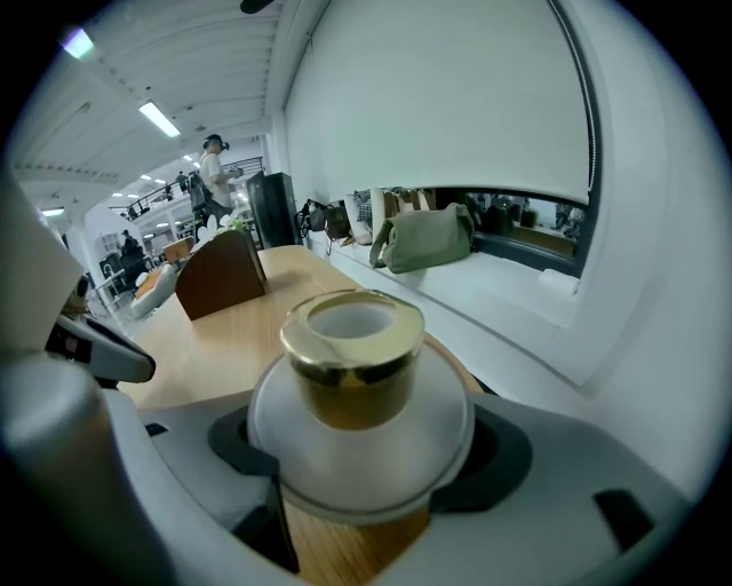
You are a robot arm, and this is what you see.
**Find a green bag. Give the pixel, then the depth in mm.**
(x=430, y=237), 471 millimeters

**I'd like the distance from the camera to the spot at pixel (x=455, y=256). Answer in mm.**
514 millimeters.

